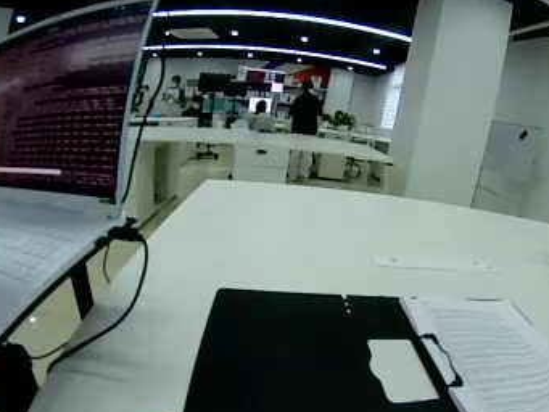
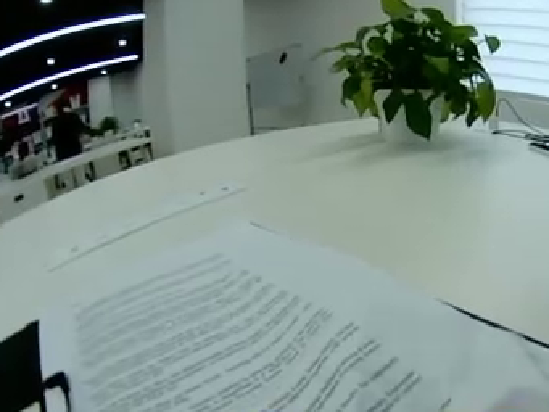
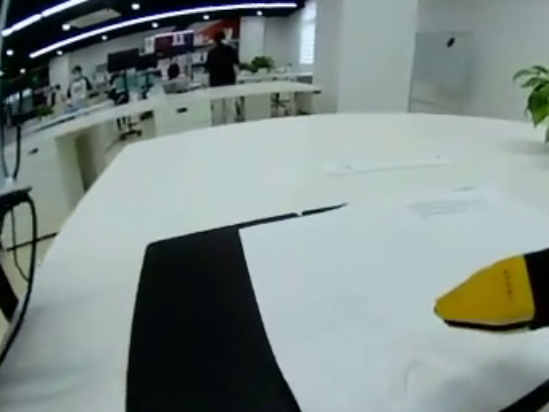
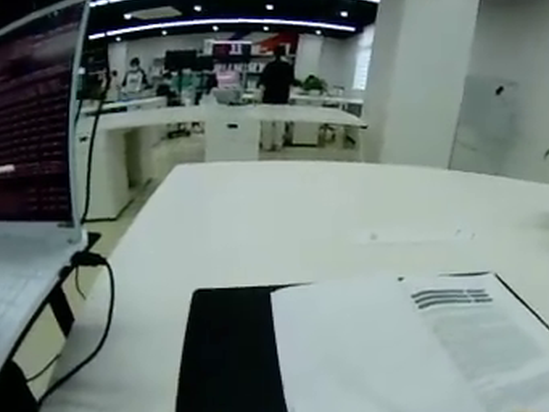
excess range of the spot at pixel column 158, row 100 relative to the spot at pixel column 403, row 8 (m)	2.78
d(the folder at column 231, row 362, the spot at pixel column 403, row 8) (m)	2.96
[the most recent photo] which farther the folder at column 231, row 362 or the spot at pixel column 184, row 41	spot at pixel column 184, row 41
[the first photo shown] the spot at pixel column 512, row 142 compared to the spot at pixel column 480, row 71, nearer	spot at pixel column 480, row 71
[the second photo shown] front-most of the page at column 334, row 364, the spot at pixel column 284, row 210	page at column 334, row 364
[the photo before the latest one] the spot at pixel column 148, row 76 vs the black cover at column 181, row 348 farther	spot at pixel column 148, row 76
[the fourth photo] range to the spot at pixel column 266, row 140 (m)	4.93
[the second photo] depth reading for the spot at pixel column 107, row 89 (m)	6.03
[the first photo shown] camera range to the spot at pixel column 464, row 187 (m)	2.58
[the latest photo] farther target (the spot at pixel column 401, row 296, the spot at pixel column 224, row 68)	spot at pixel column 224, row 68
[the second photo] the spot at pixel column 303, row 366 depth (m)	0.14
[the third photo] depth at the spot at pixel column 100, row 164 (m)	3.09
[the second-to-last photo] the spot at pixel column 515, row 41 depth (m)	2.21
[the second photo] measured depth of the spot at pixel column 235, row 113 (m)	2.94
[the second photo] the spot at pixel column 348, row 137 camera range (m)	0.88
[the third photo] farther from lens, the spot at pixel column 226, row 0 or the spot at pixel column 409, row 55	spot at pixel column 226, row 0
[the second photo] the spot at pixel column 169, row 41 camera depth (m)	2.39
